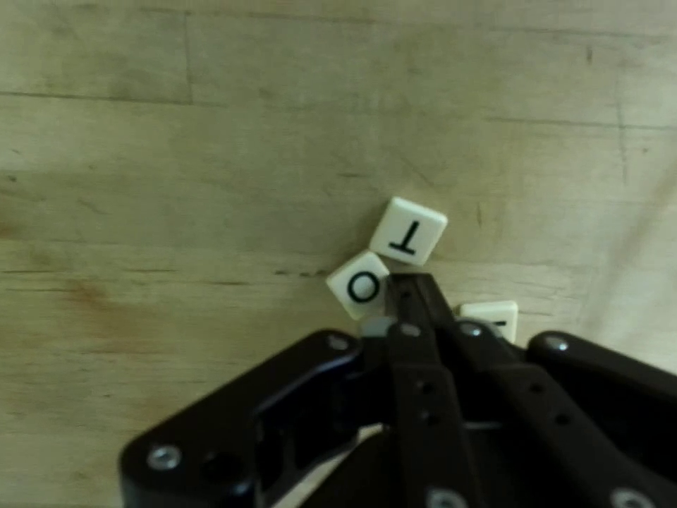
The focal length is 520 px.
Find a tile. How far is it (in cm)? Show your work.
Position in the image: (412, 224)
Edge pixels: (380, 221), (436, 243)
Span in pixels = sqrt((436 - 380)^2 + (243 - 221)^2) = 60 px
Real span: about 1.9 cm
Depth = focal length * real span / span in pixels = 520 * 1.9 / 60 = 16.5 cm
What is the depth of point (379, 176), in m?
0.155
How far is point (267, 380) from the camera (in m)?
0.106
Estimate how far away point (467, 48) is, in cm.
13.7
